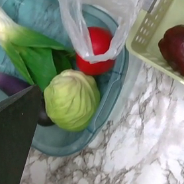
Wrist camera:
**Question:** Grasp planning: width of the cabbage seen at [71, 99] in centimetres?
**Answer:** 8.7 centimeters.

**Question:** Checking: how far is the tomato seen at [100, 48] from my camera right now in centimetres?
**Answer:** 40.9 centimeters.

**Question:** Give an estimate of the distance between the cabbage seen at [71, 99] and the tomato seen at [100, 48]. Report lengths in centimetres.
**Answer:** 9.1 centimeters.

